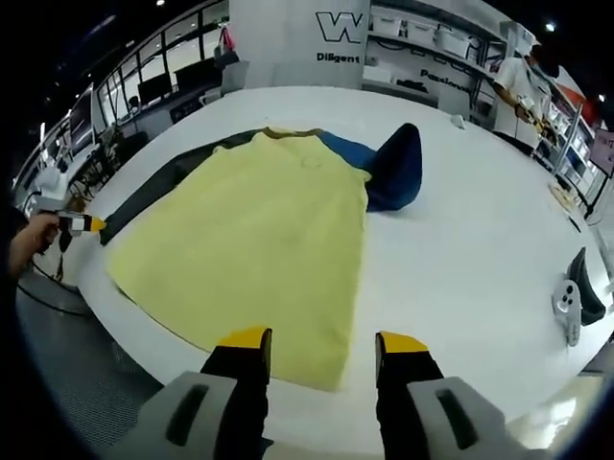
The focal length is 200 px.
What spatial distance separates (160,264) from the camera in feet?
0.638

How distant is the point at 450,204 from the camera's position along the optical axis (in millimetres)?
272

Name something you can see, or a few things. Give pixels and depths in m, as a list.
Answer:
- blue sleeve (389, 169): 0.236 m
- white table (460, 240): 0.228 m

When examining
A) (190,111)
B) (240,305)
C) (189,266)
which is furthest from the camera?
(190,111)

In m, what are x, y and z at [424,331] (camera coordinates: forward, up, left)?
(0.160, -0.086, -0.100)

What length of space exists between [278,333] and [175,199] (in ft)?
0.878

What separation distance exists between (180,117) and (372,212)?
240.6 cm

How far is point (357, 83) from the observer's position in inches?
58.09

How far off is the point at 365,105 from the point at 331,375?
2.487 feet

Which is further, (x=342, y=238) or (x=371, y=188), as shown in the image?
(x=371, y=188)

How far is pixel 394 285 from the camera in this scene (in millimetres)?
191

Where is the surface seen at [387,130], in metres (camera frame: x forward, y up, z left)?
(0.437, 0.279, -0.172)

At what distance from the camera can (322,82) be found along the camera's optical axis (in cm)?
92.0

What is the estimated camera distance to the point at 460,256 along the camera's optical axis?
21.2 cm

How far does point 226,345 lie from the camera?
83mm

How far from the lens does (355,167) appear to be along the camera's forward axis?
295mm

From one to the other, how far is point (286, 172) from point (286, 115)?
1.032ft

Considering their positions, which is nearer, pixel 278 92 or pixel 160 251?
pixel 160 251
